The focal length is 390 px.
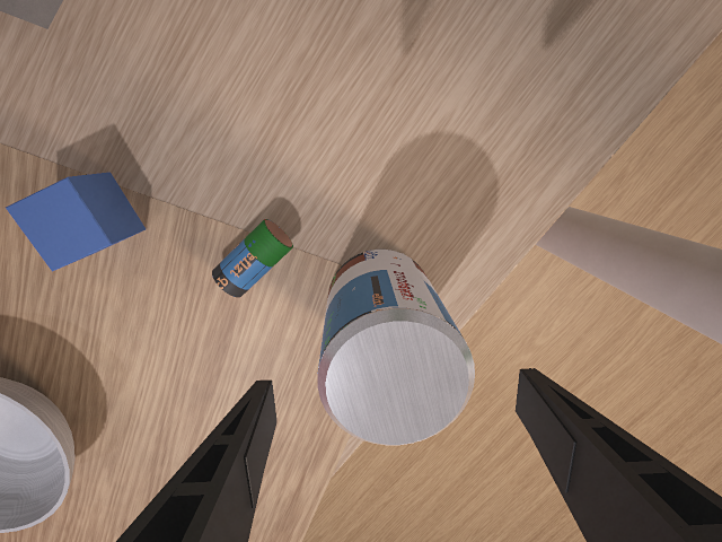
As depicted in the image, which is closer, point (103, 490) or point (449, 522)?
point (103, 490)

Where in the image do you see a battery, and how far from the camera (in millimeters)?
(252, 259), 243 millimeters

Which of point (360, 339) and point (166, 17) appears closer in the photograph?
point (360, 339)

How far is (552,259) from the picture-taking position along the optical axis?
1.25m

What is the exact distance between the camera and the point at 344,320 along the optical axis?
0.18 m

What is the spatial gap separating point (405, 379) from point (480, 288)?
0.430 ft

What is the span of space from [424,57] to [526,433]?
1559 millimetres

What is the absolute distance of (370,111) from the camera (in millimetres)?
243

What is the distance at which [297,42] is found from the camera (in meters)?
0.23

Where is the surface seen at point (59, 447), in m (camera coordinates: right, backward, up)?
(-0.205, -0.263, -0.120)

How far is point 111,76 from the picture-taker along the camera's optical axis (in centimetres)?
23.2

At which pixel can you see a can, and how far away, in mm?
(390, 352), 172 mm

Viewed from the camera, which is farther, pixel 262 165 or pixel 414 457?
pixel 414 457

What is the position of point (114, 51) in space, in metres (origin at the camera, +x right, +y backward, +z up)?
(-0.146, -0.228, 0.130)

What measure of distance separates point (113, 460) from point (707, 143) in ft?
5.23

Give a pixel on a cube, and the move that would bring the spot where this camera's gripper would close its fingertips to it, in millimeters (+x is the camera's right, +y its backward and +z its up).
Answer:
(76, 218), offset (-170, -108, 65)

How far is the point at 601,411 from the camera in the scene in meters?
1.45

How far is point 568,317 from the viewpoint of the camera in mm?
1323

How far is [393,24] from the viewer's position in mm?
229

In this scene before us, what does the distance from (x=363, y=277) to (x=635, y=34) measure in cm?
22.2
